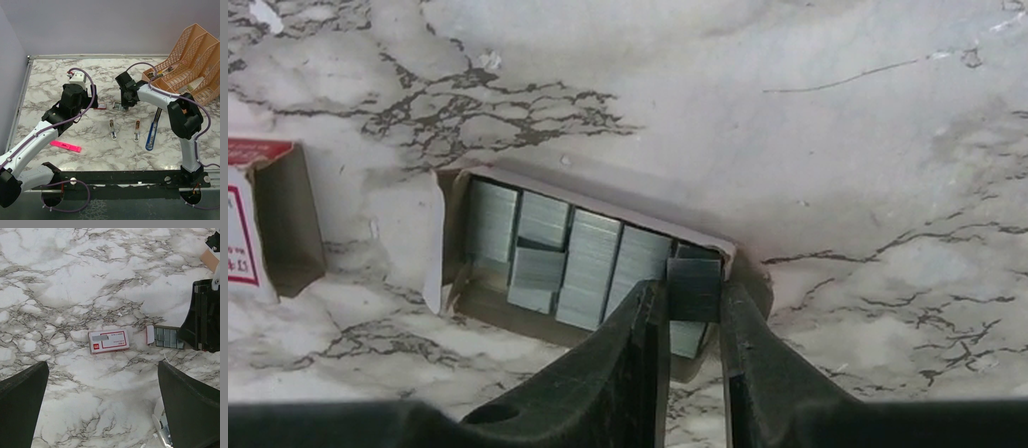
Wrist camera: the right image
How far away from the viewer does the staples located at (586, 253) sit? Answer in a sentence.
It's about 16.0 cm away.

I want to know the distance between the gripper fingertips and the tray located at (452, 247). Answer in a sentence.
I'd put it at 6.6 cm.

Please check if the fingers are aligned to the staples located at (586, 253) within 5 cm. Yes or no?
Yes

